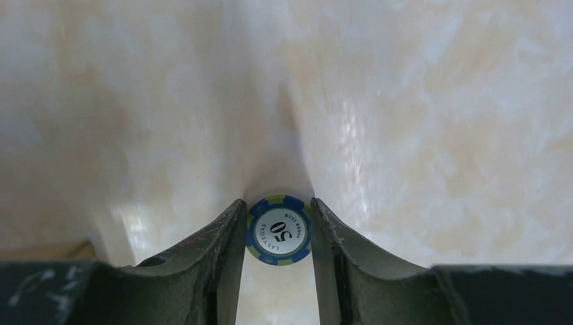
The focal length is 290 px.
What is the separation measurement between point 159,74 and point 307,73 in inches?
2.73

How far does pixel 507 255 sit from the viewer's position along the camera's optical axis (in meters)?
0.166

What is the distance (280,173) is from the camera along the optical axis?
14.9cm

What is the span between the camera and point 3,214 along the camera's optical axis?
149mm

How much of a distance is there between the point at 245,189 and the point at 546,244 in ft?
0.571

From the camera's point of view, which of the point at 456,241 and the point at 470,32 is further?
the point at 456,241

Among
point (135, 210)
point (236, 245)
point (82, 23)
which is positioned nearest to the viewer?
point (236, 245)

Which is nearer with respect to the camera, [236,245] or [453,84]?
[236,245]

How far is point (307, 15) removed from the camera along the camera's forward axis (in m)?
0.132

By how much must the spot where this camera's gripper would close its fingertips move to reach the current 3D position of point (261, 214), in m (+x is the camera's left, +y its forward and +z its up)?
(0.009, 0.000, -0.005)

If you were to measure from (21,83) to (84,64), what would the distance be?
0.102ft

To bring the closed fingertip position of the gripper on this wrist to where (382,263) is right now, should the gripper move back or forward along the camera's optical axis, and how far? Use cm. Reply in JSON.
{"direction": "back", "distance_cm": 7.7}

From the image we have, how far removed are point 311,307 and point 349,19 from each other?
154mm

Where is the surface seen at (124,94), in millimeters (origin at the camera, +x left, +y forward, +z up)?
(77, 137, 33)

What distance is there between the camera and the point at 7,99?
136 millimetres

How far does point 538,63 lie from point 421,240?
0.105m

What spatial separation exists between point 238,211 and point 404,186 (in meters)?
0.088

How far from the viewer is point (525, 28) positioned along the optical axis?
137 mm

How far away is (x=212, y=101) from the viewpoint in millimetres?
140

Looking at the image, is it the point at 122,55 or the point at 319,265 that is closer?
the point at 319,265

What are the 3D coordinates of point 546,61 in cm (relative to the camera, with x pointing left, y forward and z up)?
(-12.6, 14.1, 5.0)

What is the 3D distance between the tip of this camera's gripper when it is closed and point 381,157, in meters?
0.058

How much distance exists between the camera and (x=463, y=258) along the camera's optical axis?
6.52 inches

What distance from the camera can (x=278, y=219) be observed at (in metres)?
0.150

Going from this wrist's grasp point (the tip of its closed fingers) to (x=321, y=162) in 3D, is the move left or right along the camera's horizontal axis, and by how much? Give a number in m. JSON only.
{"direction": "right", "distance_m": 0.022}

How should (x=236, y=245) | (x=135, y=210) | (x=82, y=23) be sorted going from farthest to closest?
(x=135, y=210) → (x=82, y=23) → (x=236, y=245)

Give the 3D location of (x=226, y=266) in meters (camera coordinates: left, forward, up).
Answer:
(0.018, 0.089, -0.031)
